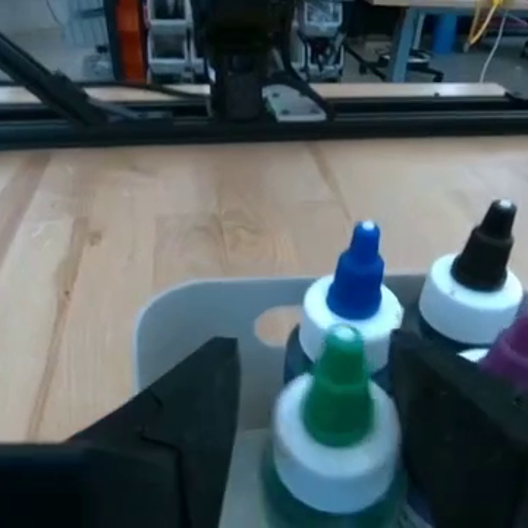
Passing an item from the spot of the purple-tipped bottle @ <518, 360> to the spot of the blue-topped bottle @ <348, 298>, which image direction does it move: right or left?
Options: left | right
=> left
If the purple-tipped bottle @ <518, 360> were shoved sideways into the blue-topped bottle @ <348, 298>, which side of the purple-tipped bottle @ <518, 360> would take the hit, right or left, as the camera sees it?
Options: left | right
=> left
